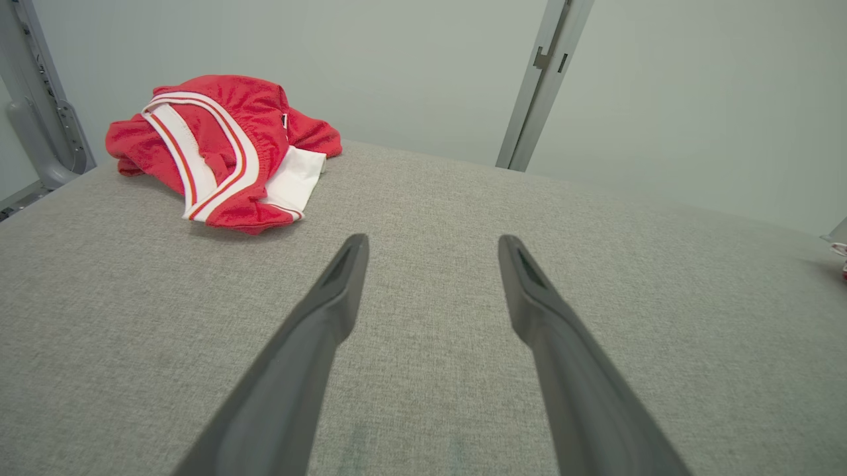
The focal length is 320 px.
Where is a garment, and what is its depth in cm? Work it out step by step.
Position in the image: (219, 137)
Edges: (153, 96), (305, 203)
Apparent size = sqrt((305 - 153)^2 + (203 - 96)^2) = 186 px
True size: about 17.1 cm
Depth = focal length * true size / apparent size = 320 * 17.1 / 186 = 29.4 cm
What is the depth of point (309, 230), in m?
0.26
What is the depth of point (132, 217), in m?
0.24
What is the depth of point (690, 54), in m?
0.61
